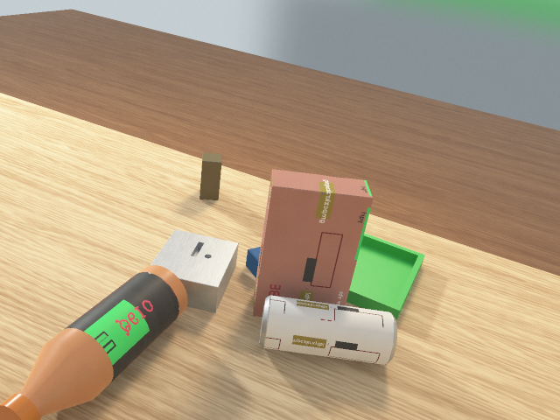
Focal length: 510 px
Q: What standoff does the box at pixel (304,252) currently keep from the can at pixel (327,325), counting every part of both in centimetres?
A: approximately 0.9 cm
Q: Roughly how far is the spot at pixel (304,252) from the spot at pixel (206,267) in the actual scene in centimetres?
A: approximately 11.9 cm
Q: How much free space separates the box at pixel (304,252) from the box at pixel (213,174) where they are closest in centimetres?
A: approximately 22.3 cm
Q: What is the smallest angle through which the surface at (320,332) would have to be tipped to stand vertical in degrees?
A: approximately 35 deg
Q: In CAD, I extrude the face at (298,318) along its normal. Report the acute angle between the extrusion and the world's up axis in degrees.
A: approximately 32 deg
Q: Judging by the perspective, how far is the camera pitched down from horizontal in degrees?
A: approximately 29 deg
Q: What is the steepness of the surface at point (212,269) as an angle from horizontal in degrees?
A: approximately 0 deg
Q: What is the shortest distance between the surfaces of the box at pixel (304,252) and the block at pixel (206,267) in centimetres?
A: approximately 3.3 cm
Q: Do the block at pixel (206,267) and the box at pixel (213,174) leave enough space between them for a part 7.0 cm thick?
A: yes
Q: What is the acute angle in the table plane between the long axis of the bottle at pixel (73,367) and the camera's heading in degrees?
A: approximately 21 deg
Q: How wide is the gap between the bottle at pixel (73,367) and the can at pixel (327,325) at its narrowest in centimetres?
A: approximately 7.8 cm
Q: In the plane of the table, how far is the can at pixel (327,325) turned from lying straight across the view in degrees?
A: approximately 3 deg
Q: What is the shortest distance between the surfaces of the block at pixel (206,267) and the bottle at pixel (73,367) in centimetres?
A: approximately 1.2 cm
